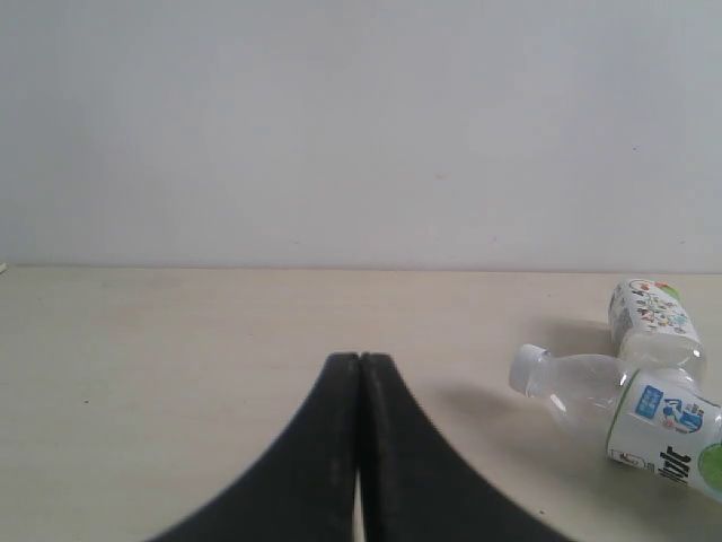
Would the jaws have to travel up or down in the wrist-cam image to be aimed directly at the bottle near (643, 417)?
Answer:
down
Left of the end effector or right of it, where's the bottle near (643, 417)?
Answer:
right
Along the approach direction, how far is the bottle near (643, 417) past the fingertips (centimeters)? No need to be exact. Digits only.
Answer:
19
